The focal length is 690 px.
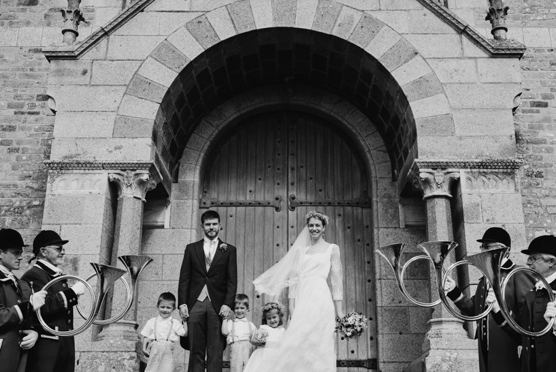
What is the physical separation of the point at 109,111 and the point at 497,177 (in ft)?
14.4

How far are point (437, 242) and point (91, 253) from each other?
382cm

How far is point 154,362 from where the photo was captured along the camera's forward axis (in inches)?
262

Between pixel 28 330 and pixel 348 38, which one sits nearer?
pixel 28 330

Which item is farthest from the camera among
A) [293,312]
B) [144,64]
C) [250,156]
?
[250,156]

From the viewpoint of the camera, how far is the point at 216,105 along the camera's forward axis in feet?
31.0

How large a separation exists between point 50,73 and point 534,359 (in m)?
6.06

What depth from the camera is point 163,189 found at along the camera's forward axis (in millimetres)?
8647

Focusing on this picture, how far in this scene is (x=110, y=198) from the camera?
7697 mm

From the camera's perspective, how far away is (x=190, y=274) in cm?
683

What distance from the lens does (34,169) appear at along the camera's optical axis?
31.1 feet

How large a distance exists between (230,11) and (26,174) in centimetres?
366

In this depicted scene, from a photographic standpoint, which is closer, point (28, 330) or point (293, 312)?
point (28, 330)

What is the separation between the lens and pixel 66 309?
5.00 metres

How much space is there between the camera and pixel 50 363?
488cm

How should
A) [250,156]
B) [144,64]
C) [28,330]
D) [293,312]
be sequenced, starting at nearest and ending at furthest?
1. [28,330]
2. [293,312]
3. [144,64]
4. [250,156]

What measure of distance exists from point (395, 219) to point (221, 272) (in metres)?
2.99

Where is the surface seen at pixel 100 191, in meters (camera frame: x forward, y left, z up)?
(7.55, 1.94, -0.06)

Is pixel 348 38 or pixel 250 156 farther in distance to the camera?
pixel 250 156

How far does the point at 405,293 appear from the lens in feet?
16.2

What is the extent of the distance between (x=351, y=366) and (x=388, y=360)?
52 cm

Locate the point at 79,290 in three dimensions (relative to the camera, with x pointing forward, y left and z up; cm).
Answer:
(509, 146, -77)

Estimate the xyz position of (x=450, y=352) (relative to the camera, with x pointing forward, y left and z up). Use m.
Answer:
(6.75, -1.71, -1.65)
